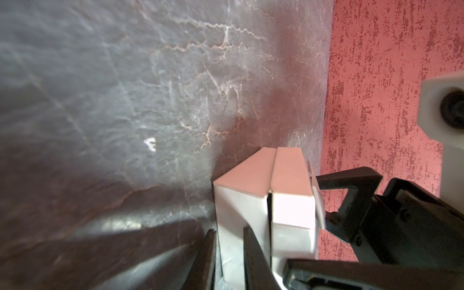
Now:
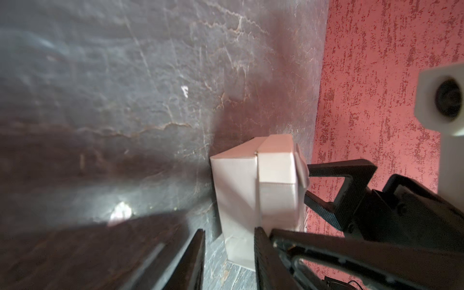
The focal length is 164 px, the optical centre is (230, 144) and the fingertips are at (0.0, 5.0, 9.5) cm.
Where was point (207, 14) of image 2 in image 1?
[177, 34]
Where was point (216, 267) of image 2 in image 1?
out of view
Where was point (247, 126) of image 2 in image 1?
[243, 154]
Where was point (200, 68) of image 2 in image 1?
[172, 108]
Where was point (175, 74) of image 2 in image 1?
[132, 127]
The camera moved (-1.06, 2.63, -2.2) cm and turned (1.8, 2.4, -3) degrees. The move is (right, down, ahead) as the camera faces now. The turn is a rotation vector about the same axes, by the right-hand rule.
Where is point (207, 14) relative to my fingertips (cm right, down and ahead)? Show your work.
Match in image 1: (177, 34)
Lens distortion: small
Corrected for the turn = (177, 34) rotated by (-1.8, -2.4, 3) degrees = (176, 37)
Parallax in x = 176 − 207 = -31 px
Pixels from centre = 176 − 230 = -54 px
Depth = (focal length × move right − pixels from centre × move ahead) / parallax = (164 × (-1.06) − (-54) × (-2.2)) / (-31) = (-173.84 − 118.8) / (-31) = -292.64 / (-31) = 9.4 cm
Right of the camera ≈ -1.3 cm
Down from the camera ≈ -7.1 cm
From the fingertips = (right, down, depth) − fingertips = (-1.3, -7.1, 9.4) − (0.0, 5.0, 9.5) = (-1.3, -12.1, -0.1) cm
Between the fingers? no
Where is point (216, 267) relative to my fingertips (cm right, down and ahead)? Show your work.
Match in image 1: out of view, so can't triangulate
Estimated depth ≈ 12.8 cm
Right of the camera ≈ -1.1 cm
Down from the camera ≈ 9.1 cm
From the fingertips = (right, down, depth) − fingertips = (-1.1, 9.1, 12.8) − (0.0, 5.0, 9.5) = (-1.1, 4.1, 3.3) cm
Between the fingers? no
